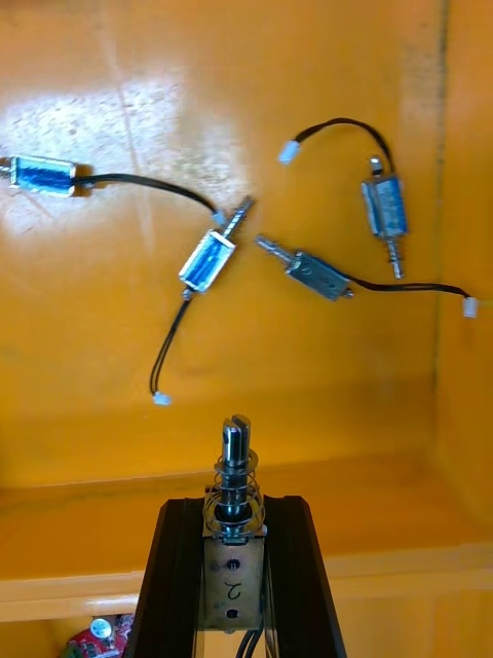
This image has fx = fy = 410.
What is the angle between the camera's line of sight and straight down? About 20 degrees
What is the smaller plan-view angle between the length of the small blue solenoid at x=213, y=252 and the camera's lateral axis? About 55 degrees
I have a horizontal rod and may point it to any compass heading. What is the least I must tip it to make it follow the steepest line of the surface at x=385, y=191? About 1 degree
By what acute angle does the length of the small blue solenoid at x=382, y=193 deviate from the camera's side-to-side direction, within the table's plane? About 76 degrees
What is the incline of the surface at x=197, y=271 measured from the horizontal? About 8 degrees
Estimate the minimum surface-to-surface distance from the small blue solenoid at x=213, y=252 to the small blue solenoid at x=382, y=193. About 5 cm
